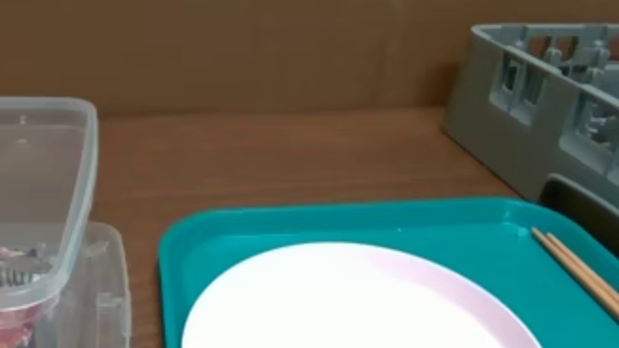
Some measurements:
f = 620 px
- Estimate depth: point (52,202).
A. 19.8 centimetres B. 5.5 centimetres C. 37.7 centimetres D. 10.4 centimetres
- C.
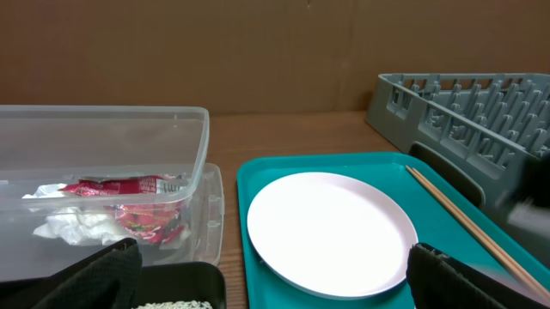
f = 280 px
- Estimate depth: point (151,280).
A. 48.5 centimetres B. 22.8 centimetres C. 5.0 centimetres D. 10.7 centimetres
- B.
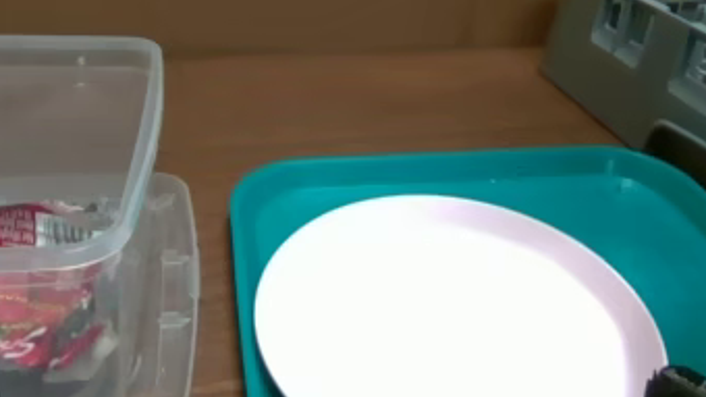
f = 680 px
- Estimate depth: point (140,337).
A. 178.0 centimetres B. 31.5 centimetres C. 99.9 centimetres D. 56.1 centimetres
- B.
